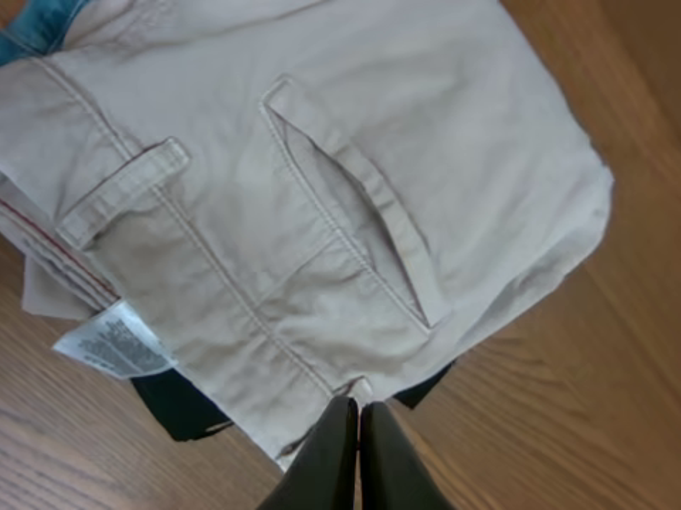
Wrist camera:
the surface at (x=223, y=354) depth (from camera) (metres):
0.20
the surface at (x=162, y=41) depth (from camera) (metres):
0.20
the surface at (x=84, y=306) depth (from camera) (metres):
0.21
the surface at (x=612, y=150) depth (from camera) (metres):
0.41
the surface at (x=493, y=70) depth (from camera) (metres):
0.23
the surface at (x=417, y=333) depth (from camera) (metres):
0.23
